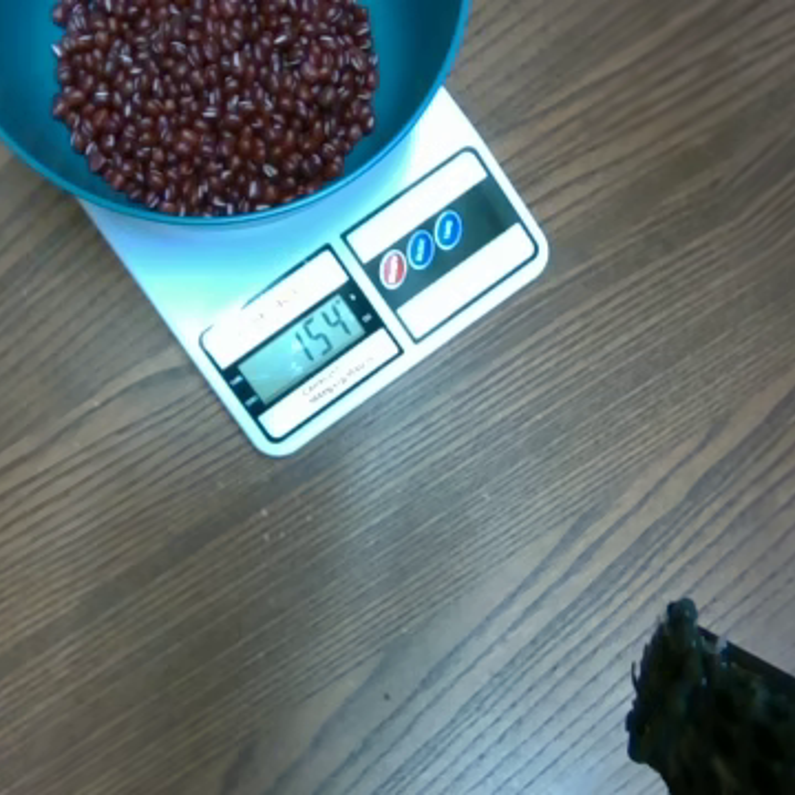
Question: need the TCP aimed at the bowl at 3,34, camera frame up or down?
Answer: up

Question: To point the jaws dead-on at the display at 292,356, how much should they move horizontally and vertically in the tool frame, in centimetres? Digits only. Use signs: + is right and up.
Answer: (-0.8, -4.5)

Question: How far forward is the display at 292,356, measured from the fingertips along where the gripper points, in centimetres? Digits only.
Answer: 20.9

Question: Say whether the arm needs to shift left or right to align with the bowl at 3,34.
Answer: left

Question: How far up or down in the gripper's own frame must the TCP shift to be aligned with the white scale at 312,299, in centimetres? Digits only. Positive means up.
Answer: -2.2

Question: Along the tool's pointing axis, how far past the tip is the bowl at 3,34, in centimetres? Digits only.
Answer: 21.1

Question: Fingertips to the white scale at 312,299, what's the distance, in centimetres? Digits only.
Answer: 21.8

